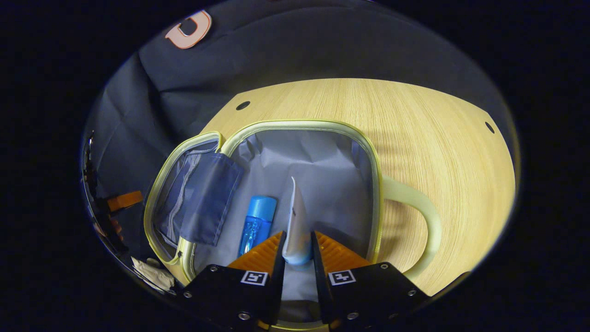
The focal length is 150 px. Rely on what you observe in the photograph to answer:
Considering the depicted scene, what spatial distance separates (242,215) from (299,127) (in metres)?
0.16

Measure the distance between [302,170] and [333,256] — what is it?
0.15 m

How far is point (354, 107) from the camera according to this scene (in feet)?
0.90

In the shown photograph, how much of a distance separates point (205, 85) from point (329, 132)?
58.7 cm

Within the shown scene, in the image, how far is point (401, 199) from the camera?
0.15 m

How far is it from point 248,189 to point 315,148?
0.12 m

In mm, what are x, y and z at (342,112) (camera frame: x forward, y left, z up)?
(278, -95, 137)

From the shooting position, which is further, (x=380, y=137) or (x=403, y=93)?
(x=403, y=93)

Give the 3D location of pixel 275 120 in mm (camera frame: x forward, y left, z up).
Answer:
(201, 31, 82)

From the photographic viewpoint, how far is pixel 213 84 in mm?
421

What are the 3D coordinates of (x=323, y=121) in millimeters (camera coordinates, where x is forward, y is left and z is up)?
(173, -33, 69)

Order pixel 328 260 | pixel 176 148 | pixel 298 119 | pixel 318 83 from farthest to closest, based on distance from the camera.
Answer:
pixel 318 83
pixel 176 148
pixel 298 119
pixel 328 260

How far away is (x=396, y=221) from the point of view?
0.15 metres

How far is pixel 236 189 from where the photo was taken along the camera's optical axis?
21.7cm

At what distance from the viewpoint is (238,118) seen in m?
0.38

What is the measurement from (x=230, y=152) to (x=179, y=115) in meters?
0.63

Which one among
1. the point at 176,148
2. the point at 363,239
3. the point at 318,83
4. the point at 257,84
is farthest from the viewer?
the point at 257,84

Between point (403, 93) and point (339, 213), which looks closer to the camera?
point (339, 213)

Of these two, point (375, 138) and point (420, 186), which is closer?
point (420, 186)

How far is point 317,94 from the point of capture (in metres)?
0.34

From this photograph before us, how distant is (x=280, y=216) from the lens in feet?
0.63

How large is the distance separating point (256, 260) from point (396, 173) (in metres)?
0.22

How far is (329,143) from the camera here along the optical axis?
0.19m
